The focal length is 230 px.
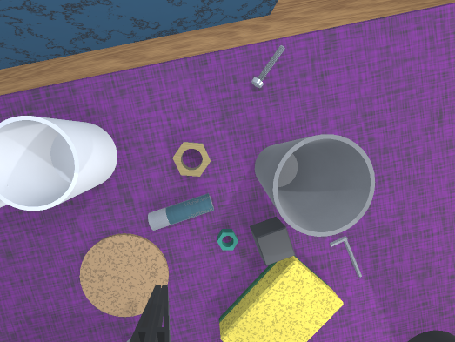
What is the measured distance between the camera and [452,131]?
0.268 metres

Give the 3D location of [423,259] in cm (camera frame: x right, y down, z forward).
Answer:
(22.1, 9.9, 28.8)

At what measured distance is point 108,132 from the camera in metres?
0.225

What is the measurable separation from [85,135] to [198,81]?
0.117 metres

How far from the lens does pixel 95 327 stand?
0.255m

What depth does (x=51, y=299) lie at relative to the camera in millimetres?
244

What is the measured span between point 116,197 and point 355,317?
304 mm

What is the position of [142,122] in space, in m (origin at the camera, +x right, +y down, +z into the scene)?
(-0.087, -0.050, 0.227)

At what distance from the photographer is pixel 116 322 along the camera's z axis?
257mm

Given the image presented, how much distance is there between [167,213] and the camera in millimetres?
228

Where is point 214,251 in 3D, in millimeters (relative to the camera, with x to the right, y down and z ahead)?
(-16, 87, 257)

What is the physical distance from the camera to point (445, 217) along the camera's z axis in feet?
0.928

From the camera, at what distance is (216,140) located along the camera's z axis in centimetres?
23.9

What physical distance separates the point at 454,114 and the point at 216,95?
25.5 centimetres

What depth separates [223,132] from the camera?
0.783ft
